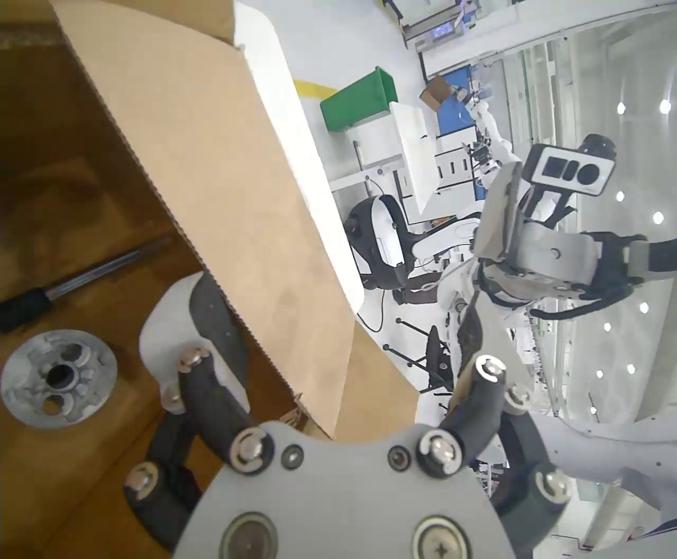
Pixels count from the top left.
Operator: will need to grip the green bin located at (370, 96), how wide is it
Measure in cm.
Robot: It's about 23.8 cm across.
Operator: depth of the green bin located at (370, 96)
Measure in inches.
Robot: 58.9 in from the camera.
